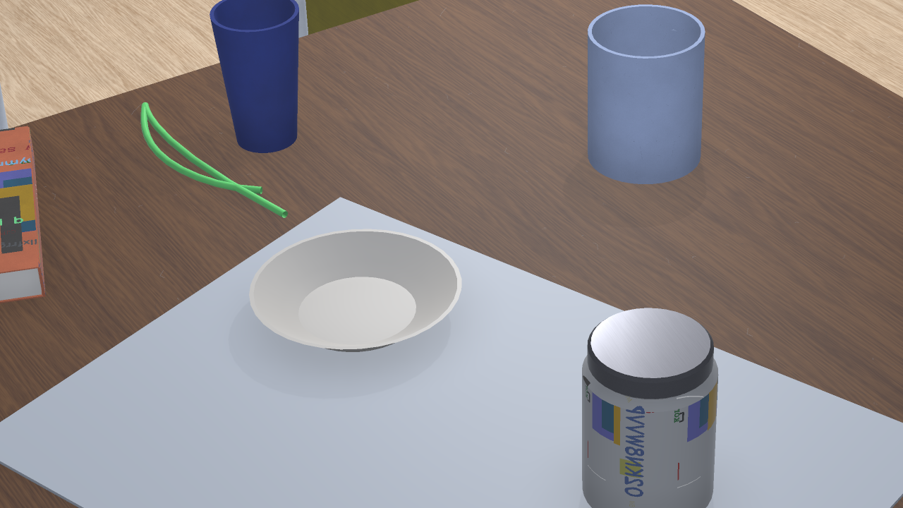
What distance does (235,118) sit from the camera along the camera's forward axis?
1580 mm

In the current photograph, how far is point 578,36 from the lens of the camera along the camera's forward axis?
1.732m

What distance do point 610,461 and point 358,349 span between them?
0.237 meters

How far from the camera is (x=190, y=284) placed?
4.724 feet

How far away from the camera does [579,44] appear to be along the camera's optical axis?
5.644ft

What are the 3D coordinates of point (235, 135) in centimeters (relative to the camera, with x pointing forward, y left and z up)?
(159.8, 16.9, 9.3)

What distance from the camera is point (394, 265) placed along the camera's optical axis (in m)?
1.428

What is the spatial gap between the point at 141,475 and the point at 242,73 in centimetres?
39.5

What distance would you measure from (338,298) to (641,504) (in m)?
0.313

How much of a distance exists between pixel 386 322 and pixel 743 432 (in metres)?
0.258

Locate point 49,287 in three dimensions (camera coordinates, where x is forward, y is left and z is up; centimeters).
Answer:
(144.3, 28.4, -2.4)

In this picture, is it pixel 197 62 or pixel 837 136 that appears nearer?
pixel 837 136

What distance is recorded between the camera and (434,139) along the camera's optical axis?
62.86 inches

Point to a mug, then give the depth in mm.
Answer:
[645, 93], 1487 mm

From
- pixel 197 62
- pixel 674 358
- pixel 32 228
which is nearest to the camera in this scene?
pixel 674 358

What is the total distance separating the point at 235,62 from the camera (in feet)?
5.054

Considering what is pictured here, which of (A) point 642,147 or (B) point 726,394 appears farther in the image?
(A) point 642,147

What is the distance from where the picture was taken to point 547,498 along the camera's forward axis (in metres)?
1.229
